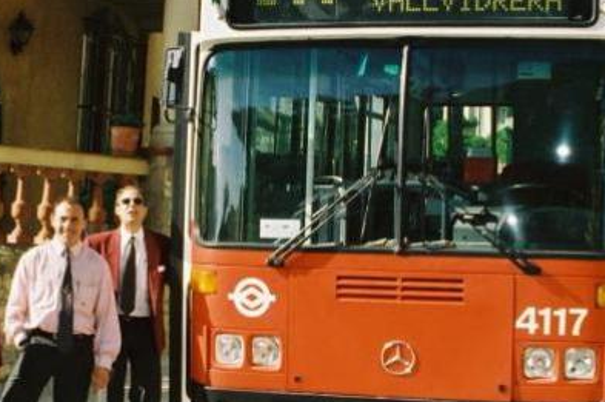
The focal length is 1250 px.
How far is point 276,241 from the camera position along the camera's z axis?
265 inches

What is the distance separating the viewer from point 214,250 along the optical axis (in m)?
6.85

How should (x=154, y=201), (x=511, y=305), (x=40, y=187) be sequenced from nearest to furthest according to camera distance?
(x=511, y=305) < (x=154, y=201) < (x=40, y=187)

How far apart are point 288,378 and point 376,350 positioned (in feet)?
1.66

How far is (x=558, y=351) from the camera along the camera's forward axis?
21.0 feet

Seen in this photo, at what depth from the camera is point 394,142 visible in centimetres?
654

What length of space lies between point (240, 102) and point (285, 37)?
0.43m

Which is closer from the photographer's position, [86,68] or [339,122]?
[339,122]

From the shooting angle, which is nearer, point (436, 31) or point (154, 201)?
point (436, 31)

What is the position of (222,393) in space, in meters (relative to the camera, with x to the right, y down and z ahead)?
(-0.43, 1.04, 6.74)

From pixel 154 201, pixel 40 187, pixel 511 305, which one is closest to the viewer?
pixel 511 305

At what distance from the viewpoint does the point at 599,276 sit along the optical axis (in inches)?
251

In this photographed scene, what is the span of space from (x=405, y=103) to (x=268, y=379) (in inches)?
64.8

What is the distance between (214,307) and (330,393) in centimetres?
80

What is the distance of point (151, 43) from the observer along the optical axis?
722 inches

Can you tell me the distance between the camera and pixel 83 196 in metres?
12.8

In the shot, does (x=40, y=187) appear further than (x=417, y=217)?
Yes

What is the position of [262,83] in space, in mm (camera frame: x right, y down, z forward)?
(-219, -641, 6838)

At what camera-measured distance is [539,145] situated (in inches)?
256

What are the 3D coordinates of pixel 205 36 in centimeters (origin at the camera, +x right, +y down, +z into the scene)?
(-55, -93, 702)

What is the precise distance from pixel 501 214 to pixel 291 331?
128cm

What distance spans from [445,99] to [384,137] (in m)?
0.38

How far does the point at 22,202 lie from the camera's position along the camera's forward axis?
10.6 metres
